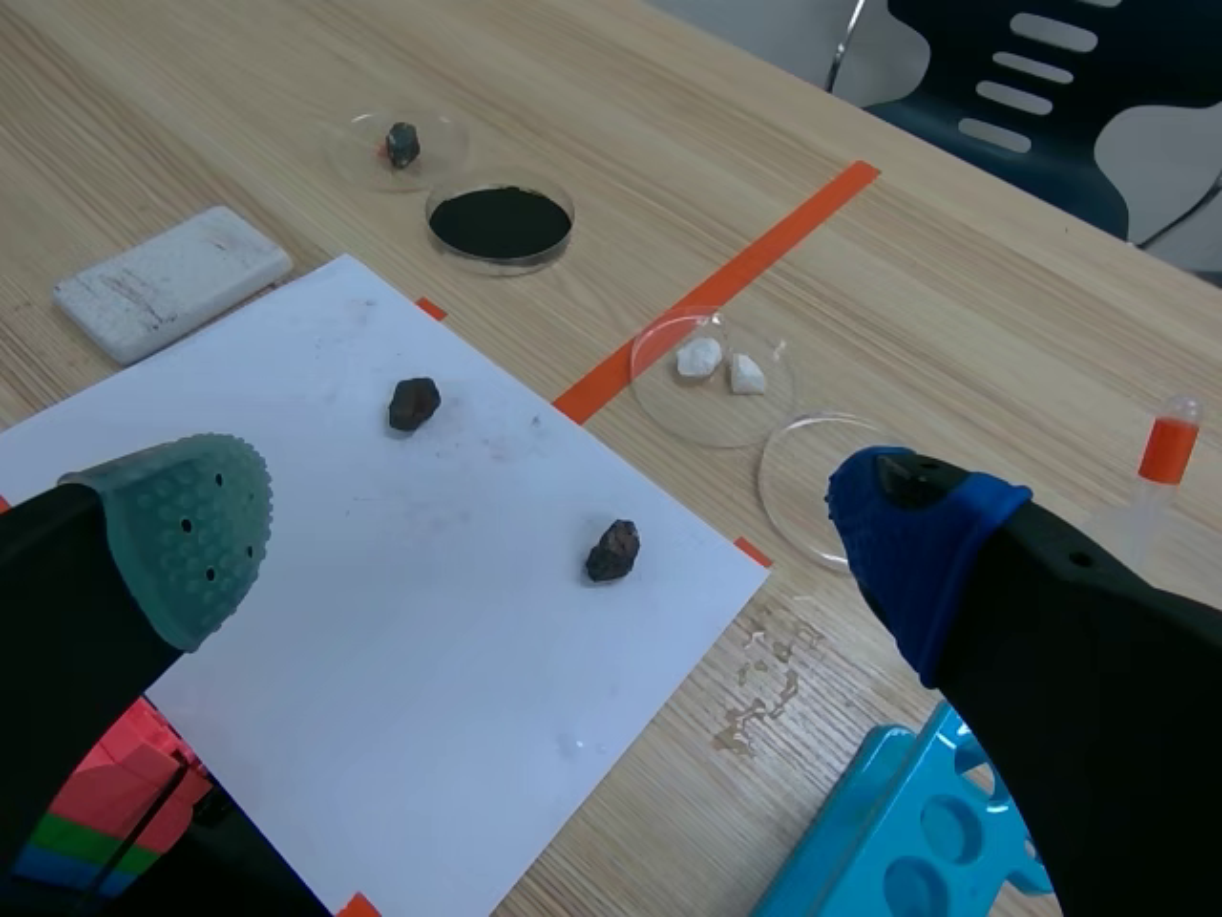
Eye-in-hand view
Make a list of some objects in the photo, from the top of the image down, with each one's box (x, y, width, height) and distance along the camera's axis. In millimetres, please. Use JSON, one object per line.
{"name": "dark blue plastic chair", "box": [867, 0, 355, 239], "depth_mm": 1067}
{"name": "clear glass petri dish", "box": [323, 111, 147, 82], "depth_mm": 486}
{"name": "dark brown rock", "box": [386, 122, 36, 48], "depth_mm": 472}
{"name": "clear glass petri dish", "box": [426, 166, 151, 111], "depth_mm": 458}
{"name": "white eraser block", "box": [53, 206, 239, 159], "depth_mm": 375}
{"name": "white paper sheet", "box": [0, 258, 766, 659], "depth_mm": 316}
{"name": "clear glass petri dish", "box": [630, 309, 166, 138], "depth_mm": 391}
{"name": "white stone", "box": [678, 336, 44, 42], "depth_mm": 393}
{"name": "white stone", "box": [729, 353, 37, 42], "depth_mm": 393}
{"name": "dark brown rock", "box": [388, 378, 53, 54], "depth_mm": 355}
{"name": "plastic tube with orange cap", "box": [1088, 395, 115, 176], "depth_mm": 259}
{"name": "clear glass petri dish", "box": [758, 411, 143, 160], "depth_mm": 380}
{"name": "dark brown rock", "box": [586, 520, 54, 63], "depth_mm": 319}

